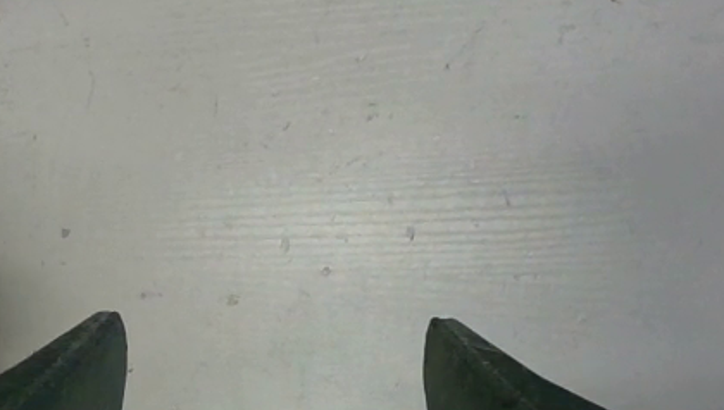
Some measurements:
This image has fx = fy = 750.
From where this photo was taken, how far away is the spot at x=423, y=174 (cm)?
roughly 30.3 centimetres
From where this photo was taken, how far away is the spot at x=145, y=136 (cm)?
roughly 34.0 centimetres
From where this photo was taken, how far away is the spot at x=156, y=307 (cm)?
roughly 32.7 centimetres
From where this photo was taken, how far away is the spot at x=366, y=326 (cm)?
roughly 30.1 centimetres
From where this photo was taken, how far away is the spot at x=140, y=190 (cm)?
roughly 33.7 centimetres
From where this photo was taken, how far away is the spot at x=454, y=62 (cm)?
roughly 30.6 centimetres
